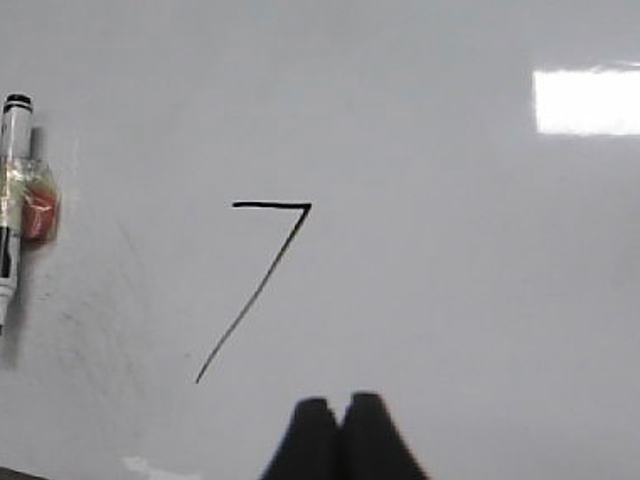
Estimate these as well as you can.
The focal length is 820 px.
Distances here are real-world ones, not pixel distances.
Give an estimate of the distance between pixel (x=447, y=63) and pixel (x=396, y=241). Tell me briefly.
Estimated: 9.1 centimeters.
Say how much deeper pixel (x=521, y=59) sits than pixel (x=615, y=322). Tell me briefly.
5.3 centimeters behind.
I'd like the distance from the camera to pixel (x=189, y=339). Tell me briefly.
40.1 centimeters.
